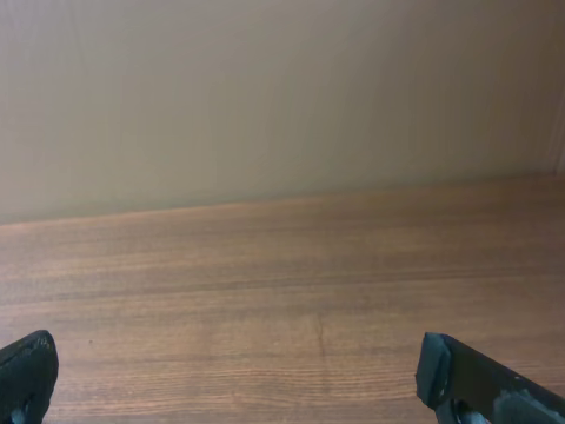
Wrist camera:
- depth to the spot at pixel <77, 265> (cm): 47.8
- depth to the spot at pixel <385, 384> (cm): 30.3
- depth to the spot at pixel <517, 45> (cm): 57.2
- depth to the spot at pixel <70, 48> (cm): 51.2
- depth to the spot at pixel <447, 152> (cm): 63.5
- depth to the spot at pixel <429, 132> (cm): 61.8
